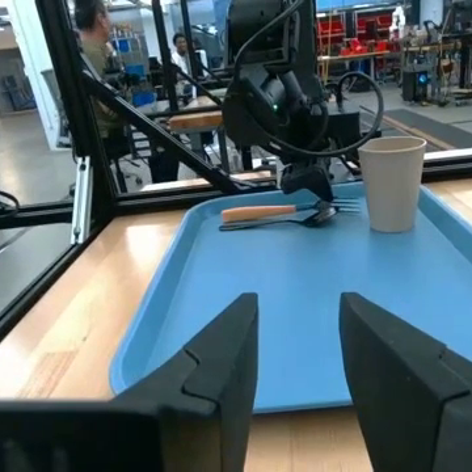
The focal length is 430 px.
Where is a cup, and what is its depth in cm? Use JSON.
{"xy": [391, 156], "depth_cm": 47.7}
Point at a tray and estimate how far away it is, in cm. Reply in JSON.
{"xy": [432, 270], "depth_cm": 42.9}
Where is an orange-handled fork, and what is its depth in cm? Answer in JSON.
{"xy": [243, 214], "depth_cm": 60.7}
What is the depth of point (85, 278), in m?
0.52
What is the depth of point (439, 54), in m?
4.45
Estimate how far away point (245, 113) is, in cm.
47.5
